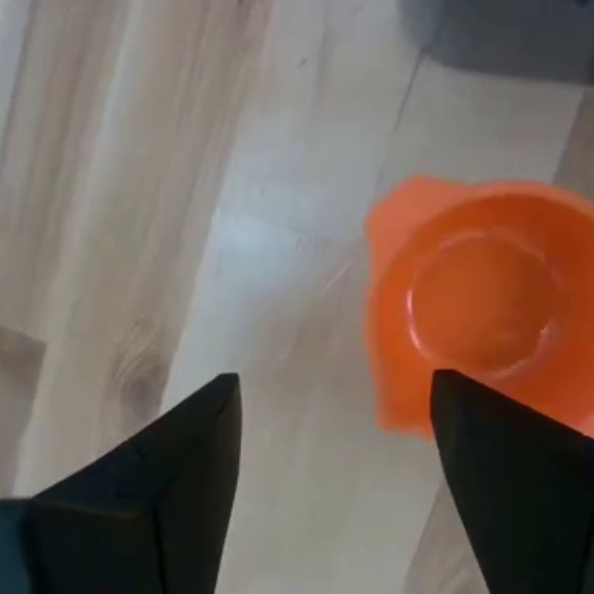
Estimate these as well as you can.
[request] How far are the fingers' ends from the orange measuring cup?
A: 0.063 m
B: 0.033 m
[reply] A
